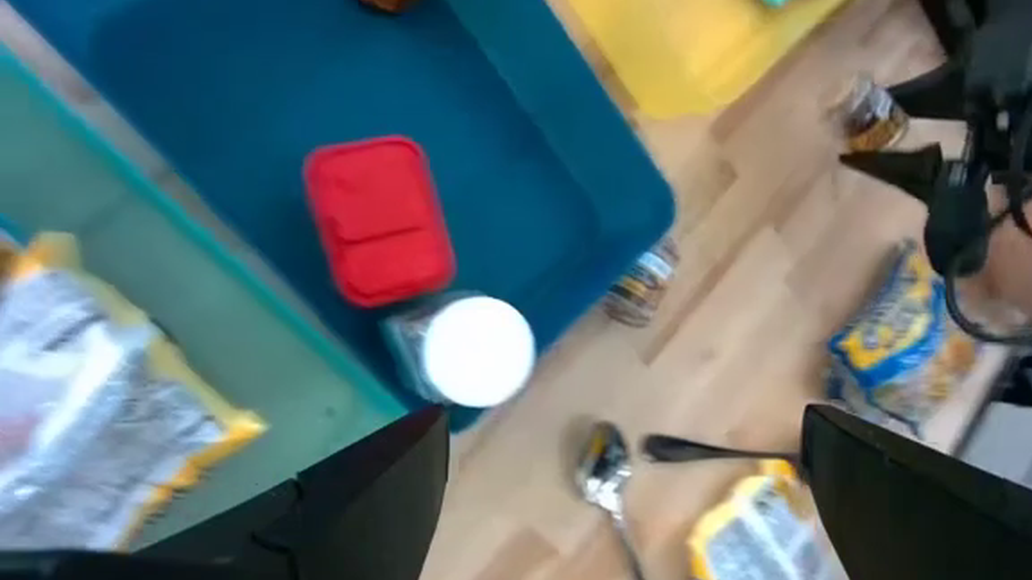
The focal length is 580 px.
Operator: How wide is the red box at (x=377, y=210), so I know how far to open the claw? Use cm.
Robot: It's about 4.8 cm across.
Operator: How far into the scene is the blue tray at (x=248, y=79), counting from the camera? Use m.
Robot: Looks like 0.288 m.
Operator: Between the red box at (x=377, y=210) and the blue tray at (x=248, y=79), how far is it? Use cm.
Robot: It's about 12.3 cm.
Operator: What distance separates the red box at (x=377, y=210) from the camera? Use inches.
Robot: The red box at (x=377, y=210) sits about 9.3 in away.
